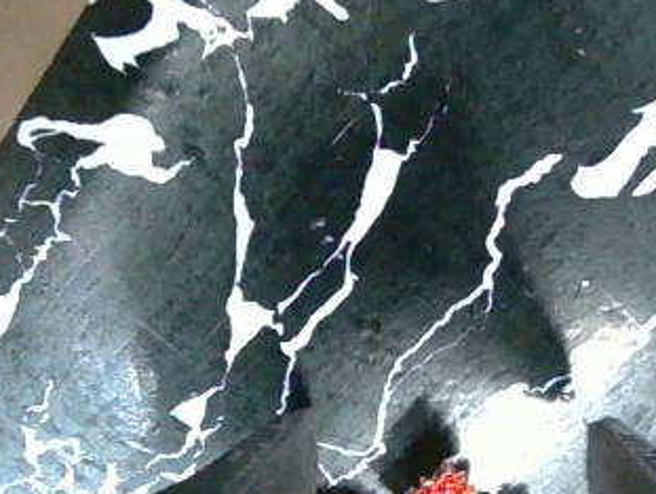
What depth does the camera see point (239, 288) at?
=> 14.1 cm
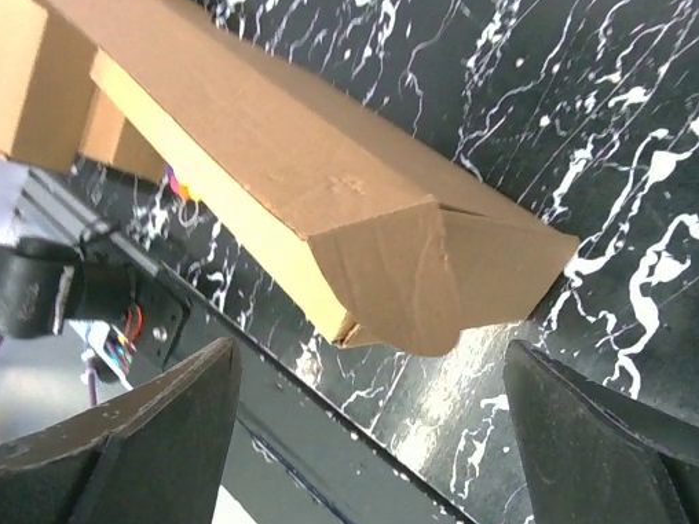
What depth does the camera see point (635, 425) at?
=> 8.1 cm
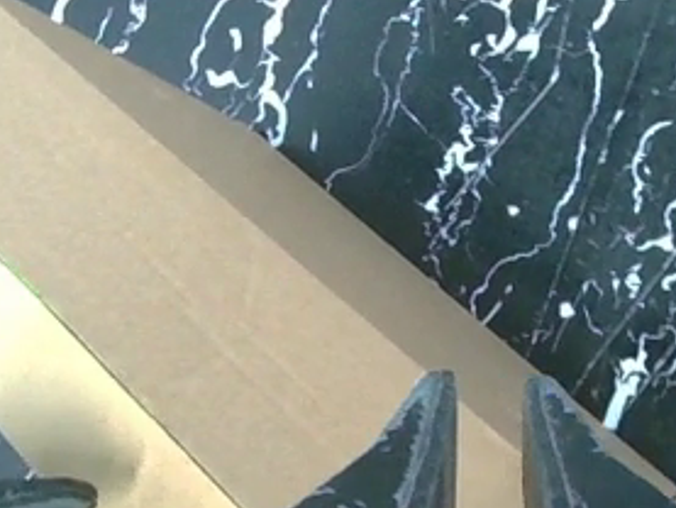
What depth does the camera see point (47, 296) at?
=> 20.0 cm
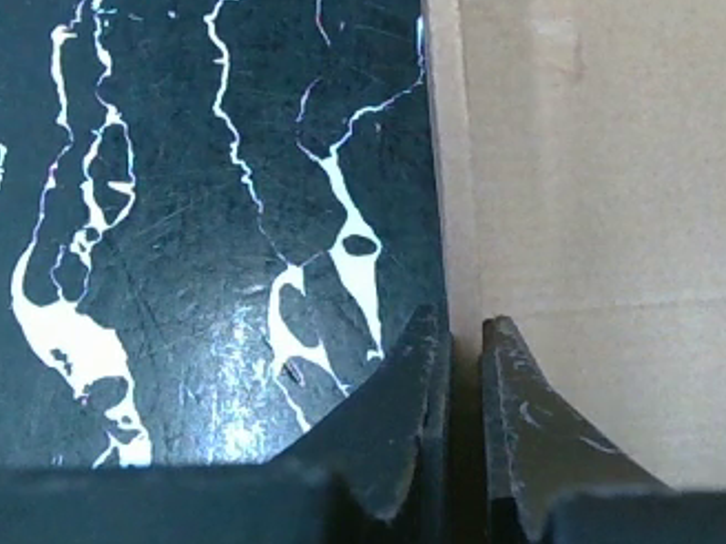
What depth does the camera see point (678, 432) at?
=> 17.4 cm
